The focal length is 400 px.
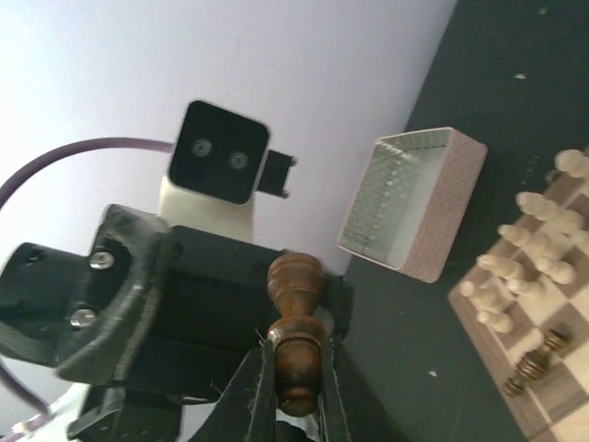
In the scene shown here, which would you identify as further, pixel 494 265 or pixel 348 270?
pixel 348 270

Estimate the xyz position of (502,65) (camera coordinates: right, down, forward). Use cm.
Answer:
(24.7, -18.5, 47.6)

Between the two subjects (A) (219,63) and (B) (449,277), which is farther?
(A) (219,63)

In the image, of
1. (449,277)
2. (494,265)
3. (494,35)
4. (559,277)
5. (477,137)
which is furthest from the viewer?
(494,35)

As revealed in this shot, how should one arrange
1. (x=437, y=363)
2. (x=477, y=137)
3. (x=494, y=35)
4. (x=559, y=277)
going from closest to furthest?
(x=559, y=277) < (x=437, y=363) < (x=477, y=137) < (x=494, y=35)

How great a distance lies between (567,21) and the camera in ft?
1.348

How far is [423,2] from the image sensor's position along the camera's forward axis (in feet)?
2.237

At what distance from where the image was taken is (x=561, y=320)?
0.937 ft

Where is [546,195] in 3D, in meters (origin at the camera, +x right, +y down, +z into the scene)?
(0.211, -0.021, 0.333)

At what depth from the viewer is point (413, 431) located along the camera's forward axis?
1.321 ft

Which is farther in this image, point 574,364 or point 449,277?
point 449,277

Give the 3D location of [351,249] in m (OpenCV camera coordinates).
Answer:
(0.083, 0.043, 0.588)

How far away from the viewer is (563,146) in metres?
0.363

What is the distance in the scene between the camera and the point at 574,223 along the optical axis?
0.296 meters

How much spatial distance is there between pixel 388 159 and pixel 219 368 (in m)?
0.494

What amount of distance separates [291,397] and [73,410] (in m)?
0.273

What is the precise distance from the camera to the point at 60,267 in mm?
206

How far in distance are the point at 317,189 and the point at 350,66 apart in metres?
0.210

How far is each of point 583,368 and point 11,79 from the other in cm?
70.3

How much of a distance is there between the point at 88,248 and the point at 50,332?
17.28 inches

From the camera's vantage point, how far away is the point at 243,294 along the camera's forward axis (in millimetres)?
170

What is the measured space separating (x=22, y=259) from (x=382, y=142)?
1.598 ft

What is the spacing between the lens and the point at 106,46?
1.836ft
